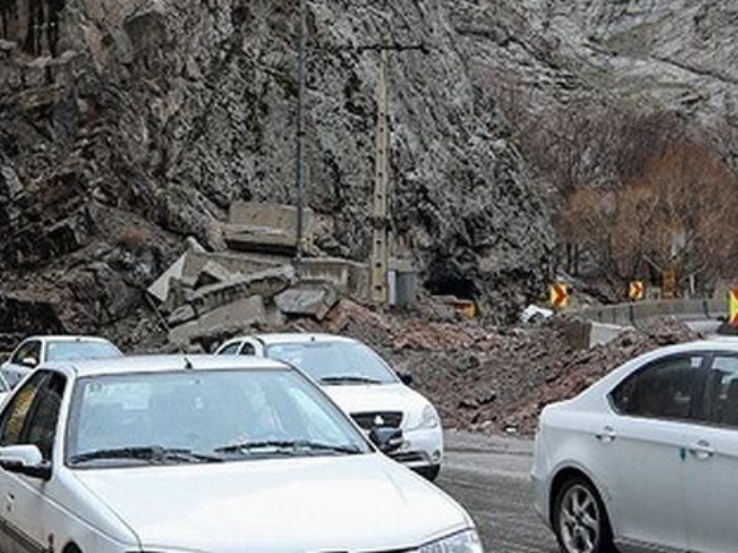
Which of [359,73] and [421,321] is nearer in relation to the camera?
[421,321]

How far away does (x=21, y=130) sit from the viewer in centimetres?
4894

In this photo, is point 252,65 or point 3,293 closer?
point 3,293

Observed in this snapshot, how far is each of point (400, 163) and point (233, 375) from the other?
5032cm

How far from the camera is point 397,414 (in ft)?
49.0

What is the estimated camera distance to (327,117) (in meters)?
55.7

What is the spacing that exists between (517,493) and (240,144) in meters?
38.5

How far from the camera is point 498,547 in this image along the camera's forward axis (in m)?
11.3

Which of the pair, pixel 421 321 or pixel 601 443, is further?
pixel 421 321

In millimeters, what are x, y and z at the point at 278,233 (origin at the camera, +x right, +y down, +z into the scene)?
(-2921, -1418, 50474)

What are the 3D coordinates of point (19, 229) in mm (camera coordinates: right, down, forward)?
(-10517, -1413, 46900)

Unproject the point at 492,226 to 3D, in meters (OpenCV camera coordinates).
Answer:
(4.94, -2.01, 62.59)

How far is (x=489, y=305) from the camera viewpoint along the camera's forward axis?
61.2m

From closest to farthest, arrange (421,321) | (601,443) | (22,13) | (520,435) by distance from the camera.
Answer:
(601,443) < (520,435) < (421,321) < (22,13)

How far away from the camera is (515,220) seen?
210 feet

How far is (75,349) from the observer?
2099cm

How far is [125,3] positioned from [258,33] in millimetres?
6052

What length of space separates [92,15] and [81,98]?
9.73 feet

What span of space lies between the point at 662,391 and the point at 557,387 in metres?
16.7

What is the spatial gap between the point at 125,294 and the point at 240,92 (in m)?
11.2

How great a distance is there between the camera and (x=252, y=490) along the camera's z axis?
278 inches

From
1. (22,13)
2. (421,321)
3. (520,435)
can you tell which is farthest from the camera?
(22,13)

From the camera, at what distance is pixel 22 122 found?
1932 inches
